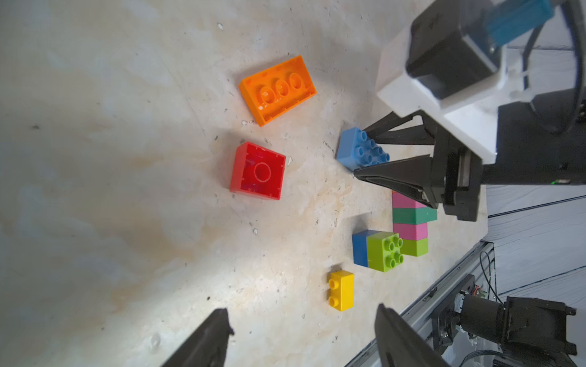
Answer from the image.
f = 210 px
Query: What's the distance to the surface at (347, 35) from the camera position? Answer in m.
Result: 0.238 m
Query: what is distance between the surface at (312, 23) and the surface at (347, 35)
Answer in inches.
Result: 2.0 in
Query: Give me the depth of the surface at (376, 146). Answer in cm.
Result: 21.8 cm
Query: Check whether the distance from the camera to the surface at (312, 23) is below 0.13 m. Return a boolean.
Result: False
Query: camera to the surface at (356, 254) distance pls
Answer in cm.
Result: 22.4 cm
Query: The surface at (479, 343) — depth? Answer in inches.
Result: 15.8 in
